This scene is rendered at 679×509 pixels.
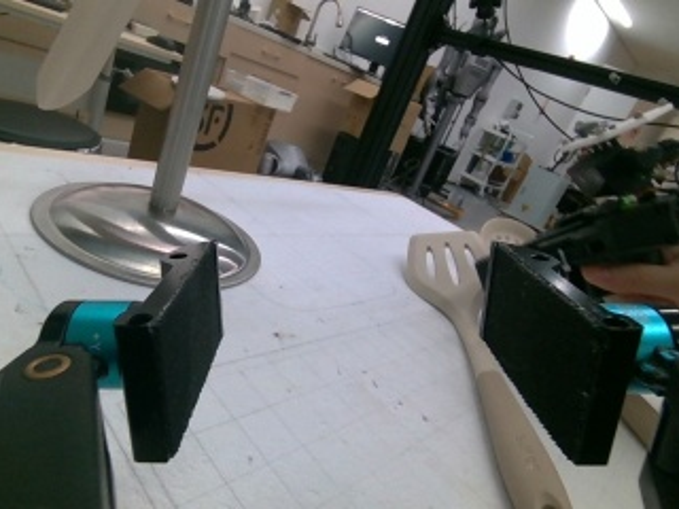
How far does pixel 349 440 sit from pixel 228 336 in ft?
0.265

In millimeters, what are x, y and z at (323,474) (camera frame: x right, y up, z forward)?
(-7, -87, 183)

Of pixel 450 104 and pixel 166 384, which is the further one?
pixel 450 104

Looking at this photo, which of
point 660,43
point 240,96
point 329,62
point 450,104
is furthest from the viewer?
point 660,43

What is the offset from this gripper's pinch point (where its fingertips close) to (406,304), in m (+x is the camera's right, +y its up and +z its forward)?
(0.050, -0.032, 0.253)

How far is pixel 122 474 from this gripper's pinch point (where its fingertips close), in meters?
0.104

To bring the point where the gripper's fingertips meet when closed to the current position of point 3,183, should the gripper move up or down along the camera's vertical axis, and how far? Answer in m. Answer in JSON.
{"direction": "up", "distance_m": 0.054}

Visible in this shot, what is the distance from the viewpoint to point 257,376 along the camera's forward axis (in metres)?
0.219

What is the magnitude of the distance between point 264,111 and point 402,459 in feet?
6.262

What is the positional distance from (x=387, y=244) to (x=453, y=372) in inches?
8.20

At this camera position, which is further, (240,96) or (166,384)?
(240,96)

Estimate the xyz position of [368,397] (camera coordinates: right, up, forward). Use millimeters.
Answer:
(14, -74, 238)

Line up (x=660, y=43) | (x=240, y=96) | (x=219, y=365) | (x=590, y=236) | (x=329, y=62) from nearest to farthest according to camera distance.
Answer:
(x=219, y=365) → (x=590, y=236) → (x=240, y=96) → (x=329, y=62) → (x=660, y=43)

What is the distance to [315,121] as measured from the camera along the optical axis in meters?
3.277

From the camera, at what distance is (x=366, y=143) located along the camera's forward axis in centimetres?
152.5

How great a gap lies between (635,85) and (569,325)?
46.83 inches

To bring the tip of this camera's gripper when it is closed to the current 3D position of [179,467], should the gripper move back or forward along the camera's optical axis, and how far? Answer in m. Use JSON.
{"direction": "forward", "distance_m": 0.044}

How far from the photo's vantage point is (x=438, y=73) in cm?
332.7

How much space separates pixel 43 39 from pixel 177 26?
86.9 cm

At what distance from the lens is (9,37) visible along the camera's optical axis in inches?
62.59

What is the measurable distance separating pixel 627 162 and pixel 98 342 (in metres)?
0.340

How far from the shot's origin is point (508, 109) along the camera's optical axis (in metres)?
4.834

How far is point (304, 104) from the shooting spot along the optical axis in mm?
3158

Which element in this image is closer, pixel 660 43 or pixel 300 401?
pixel 300 401

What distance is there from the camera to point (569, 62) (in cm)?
112.1

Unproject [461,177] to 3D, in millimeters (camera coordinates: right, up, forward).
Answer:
(1260, 806, 4881)

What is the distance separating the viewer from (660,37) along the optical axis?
555.9 cm
